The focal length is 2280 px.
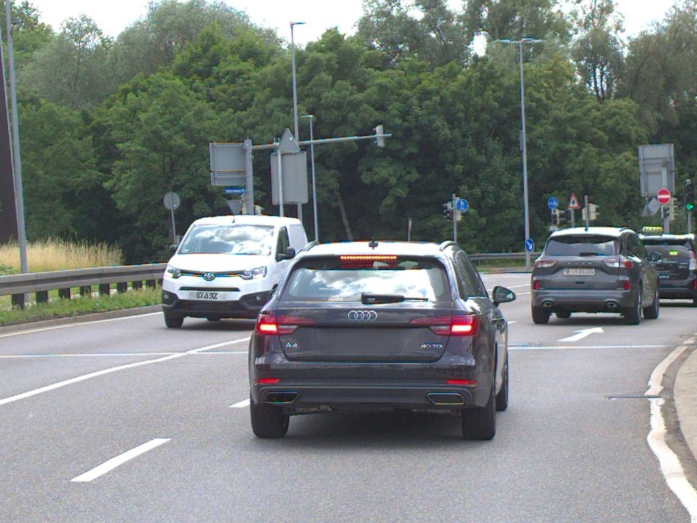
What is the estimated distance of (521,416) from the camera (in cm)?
1905

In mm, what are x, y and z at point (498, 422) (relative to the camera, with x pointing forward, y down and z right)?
(15814, 1106, 1040)

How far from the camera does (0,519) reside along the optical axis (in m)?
12.1

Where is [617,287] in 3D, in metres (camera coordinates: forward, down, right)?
(37.98, 0.43, 4.48)

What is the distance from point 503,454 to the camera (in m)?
15.7

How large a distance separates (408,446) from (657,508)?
376 centimetres

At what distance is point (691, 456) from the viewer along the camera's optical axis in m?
15.3

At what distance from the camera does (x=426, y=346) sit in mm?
15479

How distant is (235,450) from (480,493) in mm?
2955

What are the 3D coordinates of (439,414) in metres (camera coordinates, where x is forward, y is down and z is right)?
(16.11, 1.07, 0.64)

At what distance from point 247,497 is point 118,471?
159 cm

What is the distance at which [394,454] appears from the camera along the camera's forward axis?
1563 cm

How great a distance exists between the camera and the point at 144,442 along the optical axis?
16.5 meters

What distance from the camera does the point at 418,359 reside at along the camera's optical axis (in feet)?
50.7

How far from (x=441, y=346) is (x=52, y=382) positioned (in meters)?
8.27

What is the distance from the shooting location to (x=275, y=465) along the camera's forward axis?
48.9ft
